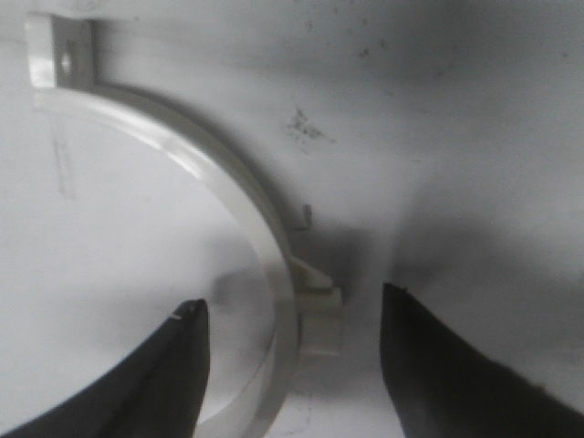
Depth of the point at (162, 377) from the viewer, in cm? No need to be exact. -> 8
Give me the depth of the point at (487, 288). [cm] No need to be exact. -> 14
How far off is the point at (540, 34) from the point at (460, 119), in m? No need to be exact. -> 0.03
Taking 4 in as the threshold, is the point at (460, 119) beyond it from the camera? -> Yes.
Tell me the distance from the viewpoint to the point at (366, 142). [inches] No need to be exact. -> 5
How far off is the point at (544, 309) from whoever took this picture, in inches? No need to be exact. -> 6
